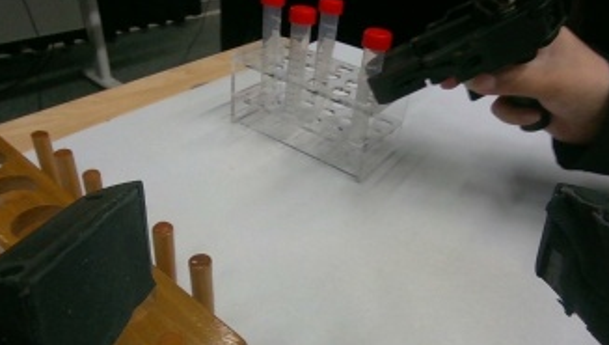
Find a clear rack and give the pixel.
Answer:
(321,131)

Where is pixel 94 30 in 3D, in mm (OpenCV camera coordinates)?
(-831, -558, 1604)

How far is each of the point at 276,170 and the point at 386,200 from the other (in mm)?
101

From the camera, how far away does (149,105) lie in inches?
18.83

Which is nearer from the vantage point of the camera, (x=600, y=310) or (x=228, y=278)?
(x=600, y=310)

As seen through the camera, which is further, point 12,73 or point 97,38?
point 12,73

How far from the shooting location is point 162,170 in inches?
13.74

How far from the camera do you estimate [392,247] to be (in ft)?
1.00

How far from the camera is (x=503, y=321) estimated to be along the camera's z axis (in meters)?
0.26

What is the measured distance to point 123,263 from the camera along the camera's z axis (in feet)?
0.26

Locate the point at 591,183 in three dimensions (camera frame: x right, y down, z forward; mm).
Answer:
(286, 11, 400)

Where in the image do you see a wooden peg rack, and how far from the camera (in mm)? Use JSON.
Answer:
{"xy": [181, 331], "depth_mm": 139}

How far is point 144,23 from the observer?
231.5cm

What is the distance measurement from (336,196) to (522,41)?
0.579 feet

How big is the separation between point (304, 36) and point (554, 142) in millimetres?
243

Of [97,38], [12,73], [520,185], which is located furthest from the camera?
[12,73]

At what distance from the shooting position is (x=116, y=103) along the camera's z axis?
47.3 cm

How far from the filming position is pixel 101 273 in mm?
71

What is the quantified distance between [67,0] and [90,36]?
14.0cm
